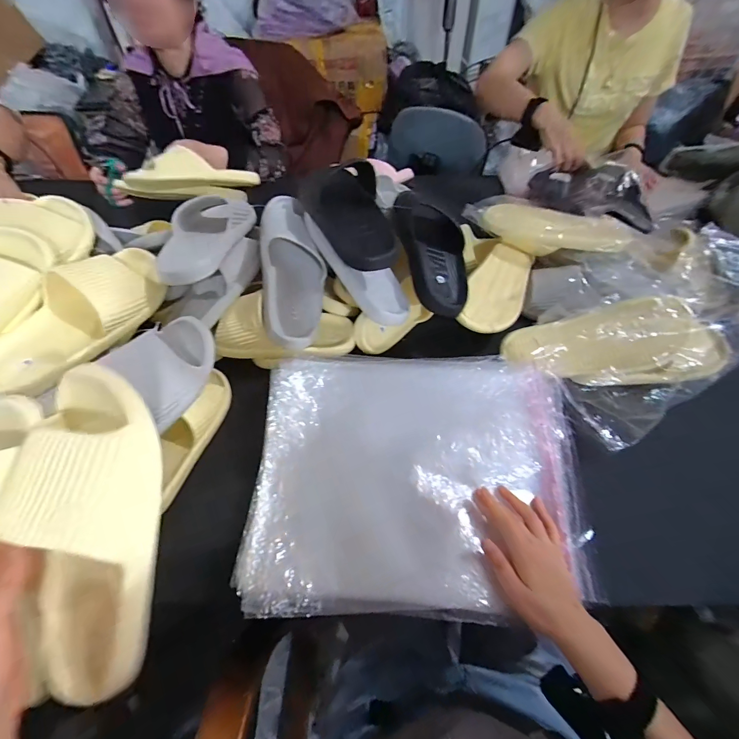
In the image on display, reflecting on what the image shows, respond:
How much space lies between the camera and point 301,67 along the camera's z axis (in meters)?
1.21

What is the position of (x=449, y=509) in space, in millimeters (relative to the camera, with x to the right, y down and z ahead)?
(99, 174, 442)

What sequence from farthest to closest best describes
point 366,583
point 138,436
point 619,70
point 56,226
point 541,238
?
point 619,70 → point 541,238 → point 56,226 → point 366,583 → point 138,436

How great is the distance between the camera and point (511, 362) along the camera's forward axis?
54.0 cm

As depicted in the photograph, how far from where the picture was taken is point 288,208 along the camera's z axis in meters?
0.61

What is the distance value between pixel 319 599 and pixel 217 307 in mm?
441

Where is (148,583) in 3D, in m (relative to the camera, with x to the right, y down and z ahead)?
(-0.181, 0.176, 0.292)

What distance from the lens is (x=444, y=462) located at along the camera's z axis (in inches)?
18.58

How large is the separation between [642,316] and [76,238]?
841 millimetres

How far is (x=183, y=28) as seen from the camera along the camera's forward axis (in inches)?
33.61

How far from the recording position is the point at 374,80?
6.493ft

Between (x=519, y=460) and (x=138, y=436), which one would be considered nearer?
(x=138, y=436)

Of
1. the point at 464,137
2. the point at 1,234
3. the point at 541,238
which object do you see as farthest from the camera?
the point at 464,137

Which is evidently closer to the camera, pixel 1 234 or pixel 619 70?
pixel 1 234

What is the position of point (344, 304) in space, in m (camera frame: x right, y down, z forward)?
(-0.044, -0.114, 0.625)

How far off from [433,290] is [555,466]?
0.980 feet

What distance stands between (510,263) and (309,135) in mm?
1072

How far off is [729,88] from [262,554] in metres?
2.58

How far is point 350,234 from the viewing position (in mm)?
505

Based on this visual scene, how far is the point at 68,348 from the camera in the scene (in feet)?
1.55

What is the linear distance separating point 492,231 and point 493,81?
0.52 meters

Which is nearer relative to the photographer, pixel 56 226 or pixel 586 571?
pixel 586 571

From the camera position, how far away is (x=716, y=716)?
18.21 inches
